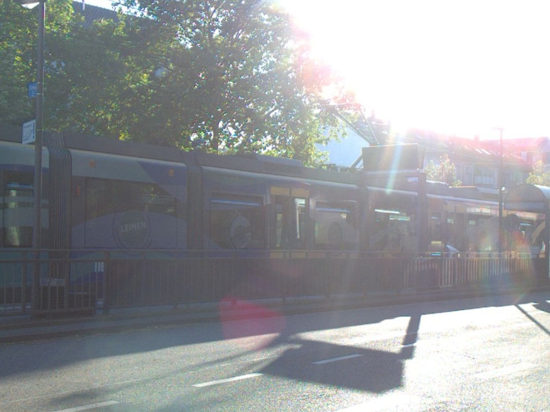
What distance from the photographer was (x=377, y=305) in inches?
668

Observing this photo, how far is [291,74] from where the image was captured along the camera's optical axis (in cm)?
4058

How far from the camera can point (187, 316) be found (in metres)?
13.1

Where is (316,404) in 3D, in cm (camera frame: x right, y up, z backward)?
(38, -171, -724)

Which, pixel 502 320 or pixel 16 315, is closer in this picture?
pixel 16 315

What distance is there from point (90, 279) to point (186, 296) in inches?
104

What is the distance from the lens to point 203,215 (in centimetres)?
1779

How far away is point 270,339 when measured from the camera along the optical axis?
11.5 metres

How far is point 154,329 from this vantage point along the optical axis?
12.1 m

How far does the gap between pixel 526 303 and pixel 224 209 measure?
7.61 m

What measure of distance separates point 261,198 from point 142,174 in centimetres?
364

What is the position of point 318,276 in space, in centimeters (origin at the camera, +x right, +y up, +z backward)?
(89, -137, -1634)

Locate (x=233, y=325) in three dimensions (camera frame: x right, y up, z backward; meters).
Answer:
(-0.69, -1.85, -13.16)

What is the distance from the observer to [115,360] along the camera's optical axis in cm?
950

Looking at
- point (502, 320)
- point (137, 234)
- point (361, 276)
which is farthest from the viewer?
point (361, 276)

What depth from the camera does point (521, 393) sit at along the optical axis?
25.8 feet

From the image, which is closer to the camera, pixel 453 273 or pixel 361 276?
pixel 361 276

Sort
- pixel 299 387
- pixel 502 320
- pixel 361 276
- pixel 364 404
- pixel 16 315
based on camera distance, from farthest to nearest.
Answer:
pixel 361 276 > pixel 502 320 > pixel 16 315 > pixel 299 387 > pixel 364 404

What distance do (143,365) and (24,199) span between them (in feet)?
20.3

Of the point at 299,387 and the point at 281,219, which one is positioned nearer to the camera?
the point at 299,387

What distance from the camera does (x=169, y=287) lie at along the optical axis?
13.2 metres

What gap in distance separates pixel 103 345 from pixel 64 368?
5.40 feet

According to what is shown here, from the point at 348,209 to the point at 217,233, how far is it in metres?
5.46
